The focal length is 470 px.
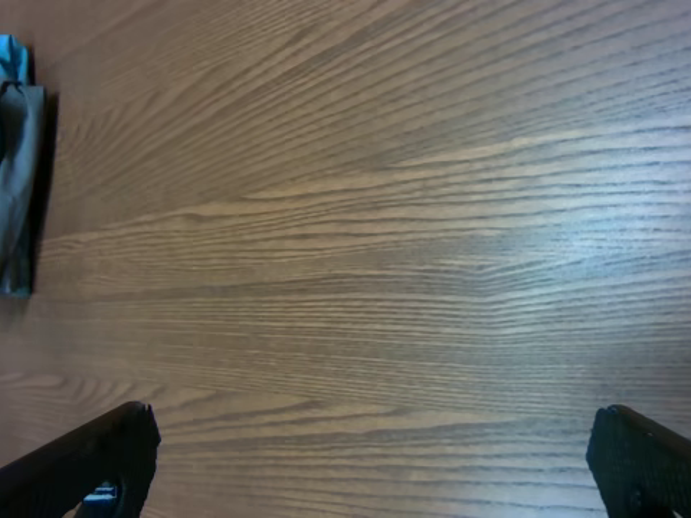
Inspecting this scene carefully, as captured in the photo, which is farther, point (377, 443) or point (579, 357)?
point (377, 443)

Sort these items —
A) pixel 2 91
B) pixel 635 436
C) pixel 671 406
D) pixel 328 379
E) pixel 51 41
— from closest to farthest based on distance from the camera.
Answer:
pixel 635 436
pixel 671 406
pixel 328 379
pixel 2 91
pixel 51 41

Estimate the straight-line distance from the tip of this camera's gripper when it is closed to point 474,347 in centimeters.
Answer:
20.4

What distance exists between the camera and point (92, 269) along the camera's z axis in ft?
1.710

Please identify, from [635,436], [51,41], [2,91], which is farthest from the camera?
[51,41]

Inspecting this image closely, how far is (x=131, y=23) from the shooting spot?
48.8 centimetres

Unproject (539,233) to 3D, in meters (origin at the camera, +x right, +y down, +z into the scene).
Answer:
(0.112, -0.015, 0.263)

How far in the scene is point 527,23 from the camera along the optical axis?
0.876 feet

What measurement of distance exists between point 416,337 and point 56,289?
46.3cm

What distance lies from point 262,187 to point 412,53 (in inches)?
6.13

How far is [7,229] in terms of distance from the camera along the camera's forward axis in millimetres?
546

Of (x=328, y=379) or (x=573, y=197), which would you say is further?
(x=328, y=379)

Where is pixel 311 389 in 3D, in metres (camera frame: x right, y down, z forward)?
(-0.025, 0.098, 0.354)

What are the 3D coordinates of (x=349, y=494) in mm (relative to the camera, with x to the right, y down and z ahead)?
(3, 169, 335)

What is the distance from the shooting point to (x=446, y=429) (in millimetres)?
293

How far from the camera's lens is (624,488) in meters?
0.081

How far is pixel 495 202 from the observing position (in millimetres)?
277

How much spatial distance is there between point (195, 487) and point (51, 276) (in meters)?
0.317

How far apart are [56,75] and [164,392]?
404 mm

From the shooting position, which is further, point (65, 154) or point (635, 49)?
point (65, 154)

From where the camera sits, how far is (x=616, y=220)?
241mm

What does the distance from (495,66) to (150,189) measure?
342 mm

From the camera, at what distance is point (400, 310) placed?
313 millimetres

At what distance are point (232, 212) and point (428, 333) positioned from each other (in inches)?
7.92

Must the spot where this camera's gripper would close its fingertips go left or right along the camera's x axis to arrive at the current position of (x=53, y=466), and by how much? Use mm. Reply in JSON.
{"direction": "left", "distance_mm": 47}

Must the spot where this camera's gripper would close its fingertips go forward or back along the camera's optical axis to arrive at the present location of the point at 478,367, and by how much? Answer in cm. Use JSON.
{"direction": "forward", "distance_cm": 18.7}

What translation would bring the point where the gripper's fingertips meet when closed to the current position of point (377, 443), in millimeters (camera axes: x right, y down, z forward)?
(17, 93, 227)
